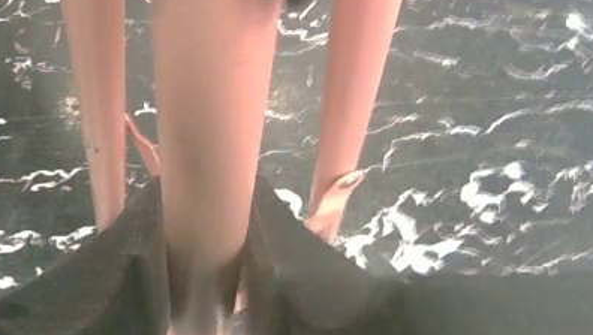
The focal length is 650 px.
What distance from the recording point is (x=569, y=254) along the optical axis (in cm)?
37.7

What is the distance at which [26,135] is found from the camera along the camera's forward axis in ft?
1.21

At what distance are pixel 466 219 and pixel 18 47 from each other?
291mm

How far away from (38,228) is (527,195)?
10.85 inches

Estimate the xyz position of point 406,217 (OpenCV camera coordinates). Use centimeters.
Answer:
(5.9, 2.7, 37.5)

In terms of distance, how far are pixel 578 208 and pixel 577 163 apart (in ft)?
0.09

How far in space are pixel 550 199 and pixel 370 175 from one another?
101 millimetres

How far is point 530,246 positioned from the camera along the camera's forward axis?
0.38 m

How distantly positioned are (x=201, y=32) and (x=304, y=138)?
0.31 metres

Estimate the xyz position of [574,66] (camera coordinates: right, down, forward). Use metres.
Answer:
(0.175, -0.065, 0.432)

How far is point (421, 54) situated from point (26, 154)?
0.829 ft

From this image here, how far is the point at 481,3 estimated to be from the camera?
1.462 feet

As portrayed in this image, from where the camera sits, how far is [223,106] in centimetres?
8.5

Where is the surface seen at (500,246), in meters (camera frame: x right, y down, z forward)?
(0.109, 0.042, 0.375)

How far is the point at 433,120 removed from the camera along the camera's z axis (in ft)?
1.32

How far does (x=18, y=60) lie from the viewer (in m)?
0.39

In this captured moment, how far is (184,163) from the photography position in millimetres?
93

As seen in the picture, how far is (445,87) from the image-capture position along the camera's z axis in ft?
1.36
